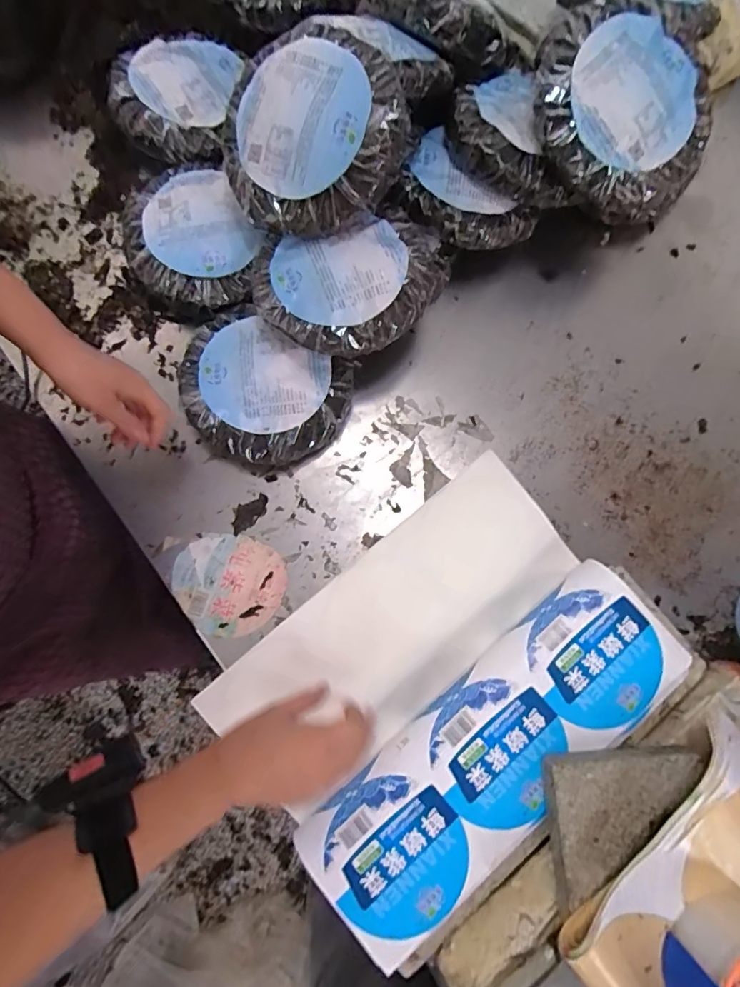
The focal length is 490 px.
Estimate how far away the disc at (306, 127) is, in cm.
51.0
